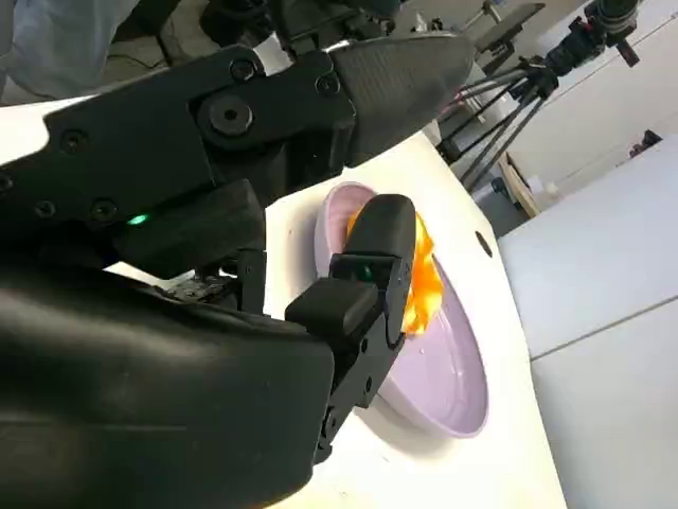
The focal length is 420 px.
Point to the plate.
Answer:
(429, 366)

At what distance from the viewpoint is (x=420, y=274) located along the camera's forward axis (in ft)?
1.081
